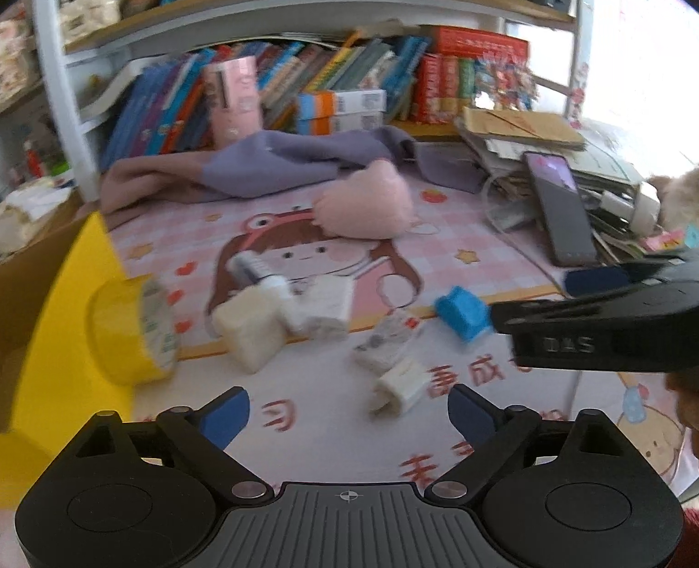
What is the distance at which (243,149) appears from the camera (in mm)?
440

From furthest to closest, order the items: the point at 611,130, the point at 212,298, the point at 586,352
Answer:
the point at 611,130
the point at 212,298
the point at 586,352

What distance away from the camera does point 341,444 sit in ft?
0.683

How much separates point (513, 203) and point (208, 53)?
1.796ft

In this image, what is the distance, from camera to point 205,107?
0.512 m

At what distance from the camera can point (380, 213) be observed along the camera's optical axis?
339mm

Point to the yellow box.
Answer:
(47, 358)

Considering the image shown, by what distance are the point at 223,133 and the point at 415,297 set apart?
0.410m

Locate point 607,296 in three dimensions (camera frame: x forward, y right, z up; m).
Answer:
(0.103, 0.098, -0.003)

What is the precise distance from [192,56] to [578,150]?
24.99 inches

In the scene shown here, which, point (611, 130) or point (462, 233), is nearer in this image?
point (462, 233)

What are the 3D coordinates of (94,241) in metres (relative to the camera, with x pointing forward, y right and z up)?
(0.221, -0.207, 0.039)

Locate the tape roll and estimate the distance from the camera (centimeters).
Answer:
[134, 330], 19.6 centimeters

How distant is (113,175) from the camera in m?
0.431

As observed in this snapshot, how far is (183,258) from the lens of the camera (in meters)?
0.369

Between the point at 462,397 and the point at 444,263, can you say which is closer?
the point at 462,397

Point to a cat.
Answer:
(688,197)

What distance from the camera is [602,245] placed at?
34.4 centimetres

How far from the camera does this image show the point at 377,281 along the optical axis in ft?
1.071

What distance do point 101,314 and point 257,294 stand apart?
0.119m
